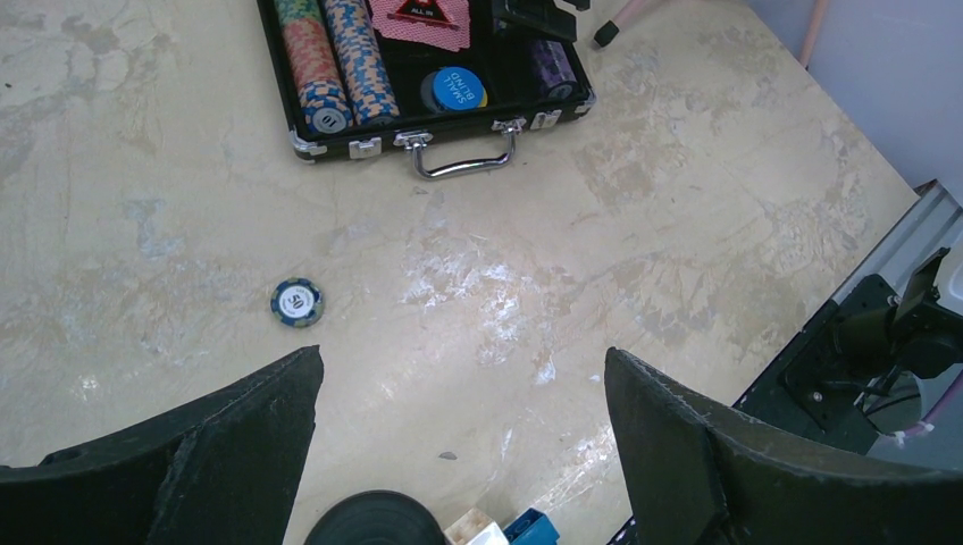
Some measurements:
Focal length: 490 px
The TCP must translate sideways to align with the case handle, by 5.7 centimetres left.
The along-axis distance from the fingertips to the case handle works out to 30.3 centimetres.
